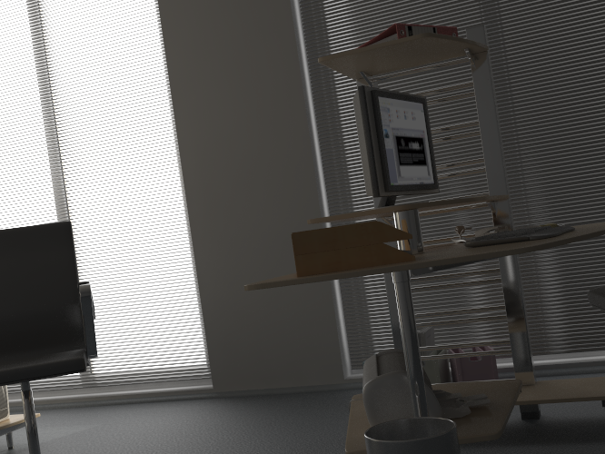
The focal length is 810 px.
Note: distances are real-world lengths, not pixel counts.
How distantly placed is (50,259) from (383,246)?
1711mm

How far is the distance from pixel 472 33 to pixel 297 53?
4.49ft

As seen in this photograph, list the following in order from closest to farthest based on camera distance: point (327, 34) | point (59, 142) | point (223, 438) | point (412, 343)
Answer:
1. point (412, 343)
2. point (223, 438)
3. point (327, 34)
4. point (59, 142)

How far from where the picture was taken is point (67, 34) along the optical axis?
499 centimetres

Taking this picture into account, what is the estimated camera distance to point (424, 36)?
110 inches

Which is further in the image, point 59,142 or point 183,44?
point 59,142

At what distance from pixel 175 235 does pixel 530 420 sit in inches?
93.7

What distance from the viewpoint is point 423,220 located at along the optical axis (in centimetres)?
424

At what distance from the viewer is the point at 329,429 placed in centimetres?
348

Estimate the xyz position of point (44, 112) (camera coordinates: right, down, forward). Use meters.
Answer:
(-1.64, -0.73, 5.07)

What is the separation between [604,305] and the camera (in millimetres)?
2436

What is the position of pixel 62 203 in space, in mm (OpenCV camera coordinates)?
(-1544, -149, 5134)

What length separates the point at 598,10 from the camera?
392 centimetres

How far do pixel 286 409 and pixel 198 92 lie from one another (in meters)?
1.85

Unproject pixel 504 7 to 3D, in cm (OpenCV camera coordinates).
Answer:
(100, -109, 407)

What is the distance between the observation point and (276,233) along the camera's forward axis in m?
4.45

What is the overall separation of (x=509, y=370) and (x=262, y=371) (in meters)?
1.35

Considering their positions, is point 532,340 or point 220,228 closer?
point 532,340

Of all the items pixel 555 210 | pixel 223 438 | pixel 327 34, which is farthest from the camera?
pixel 327 34

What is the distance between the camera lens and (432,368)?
3.83 meters

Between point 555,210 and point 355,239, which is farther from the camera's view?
point 555,210

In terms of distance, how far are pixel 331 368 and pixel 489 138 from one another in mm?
1713

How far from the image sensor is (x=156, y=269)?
4.79 metres
